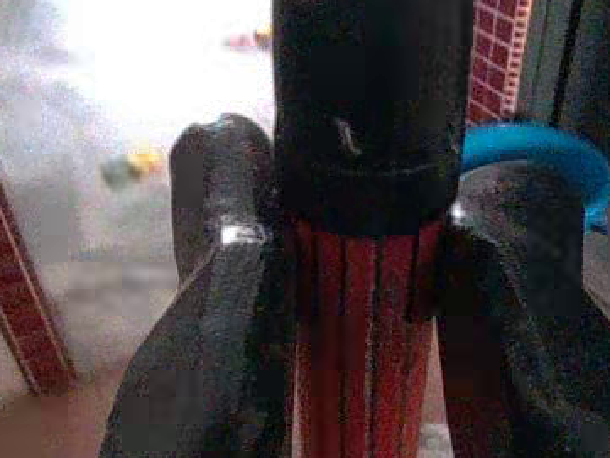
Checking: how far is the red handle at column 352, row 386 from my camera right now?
About 0.101 metres.

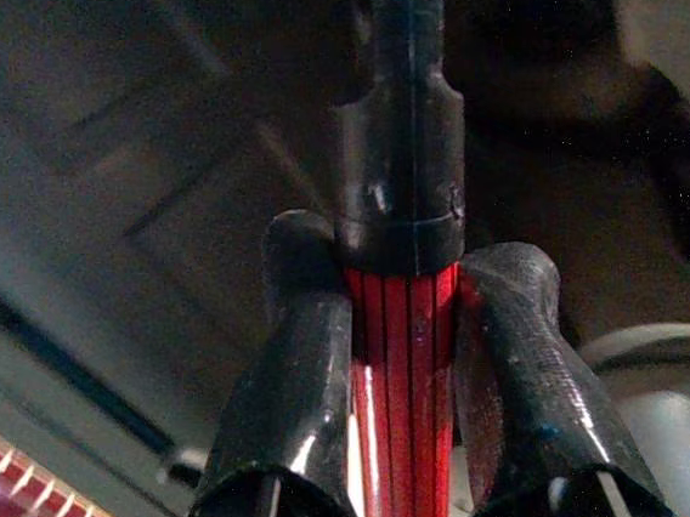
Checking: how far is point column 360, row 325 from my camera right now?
About 0.088 metres.

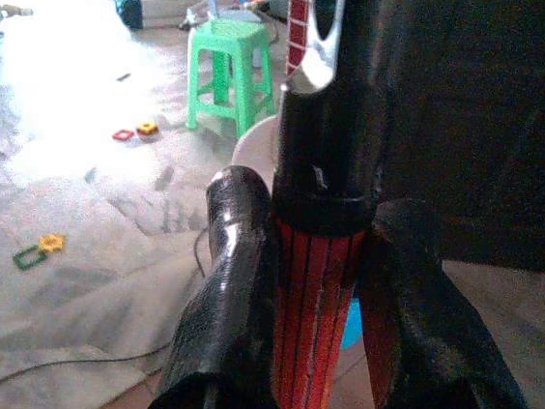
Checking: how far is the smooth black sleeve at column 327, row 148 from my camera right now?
About 0.072 metres.

